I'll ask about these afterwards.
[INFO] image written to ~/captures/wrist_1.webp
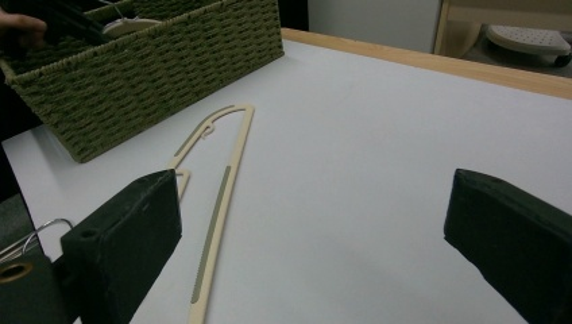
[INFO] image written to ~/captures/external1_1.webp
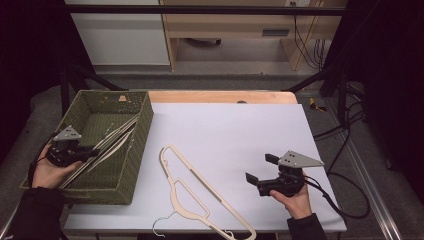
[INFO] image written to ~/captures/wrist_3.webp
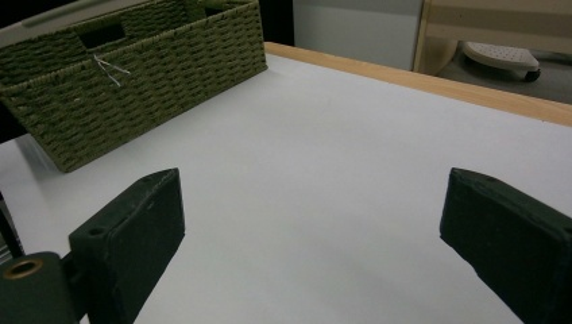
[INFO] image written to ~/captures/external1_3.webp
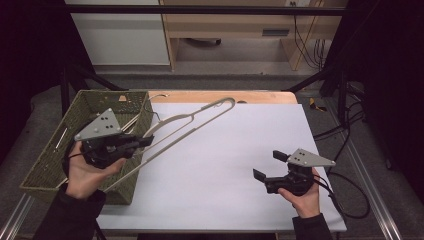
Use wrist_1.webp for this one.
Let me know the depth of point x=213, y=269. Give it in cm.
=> 23.7
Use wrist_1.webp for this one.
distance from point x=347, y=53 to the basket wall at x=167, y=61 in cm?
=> 29.2
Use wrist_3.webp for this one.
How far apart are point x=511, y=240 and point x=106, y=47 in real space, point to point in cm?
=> 69.8
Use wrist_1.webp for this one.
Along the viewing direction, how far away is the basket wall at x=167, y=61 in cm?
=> 40.0
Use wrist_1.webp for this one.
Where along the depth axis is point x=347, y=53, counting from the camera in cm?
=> 50.5
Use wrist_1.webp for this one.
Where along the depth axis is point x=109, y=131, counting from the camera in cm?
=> 38.5
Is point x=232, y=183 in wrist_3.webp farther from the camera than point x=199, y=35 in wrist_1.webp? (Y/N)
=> N
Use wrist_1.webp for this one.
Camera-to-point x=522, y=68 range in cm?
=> 146.6
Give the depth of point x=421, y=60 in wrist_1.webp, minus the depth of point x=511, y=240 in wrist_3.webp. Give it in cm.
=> 41.4
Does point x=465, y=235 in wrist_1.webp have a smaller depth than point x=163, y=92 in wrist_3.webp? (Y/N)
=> Y
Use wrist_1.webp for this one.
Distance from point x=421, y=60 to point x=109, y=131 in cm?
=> 48.7
